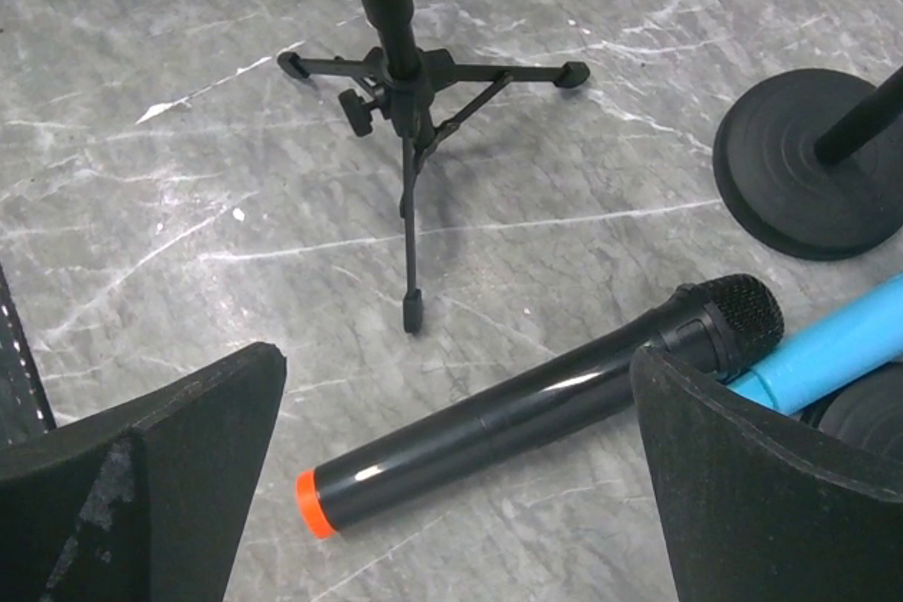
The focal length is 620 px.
**Question:** Horizontal alignment with the tripod stand at (x=399, y=75) requires moving which way, left or right? Tell me briefly.
**Answer:** Left!

**Question:** How far does the hand have to reach forward to get level with the tripod stand at (x=399, y=75) in inches? Tell me briefly.
**Answer:** About 6.2 inches along the axis.

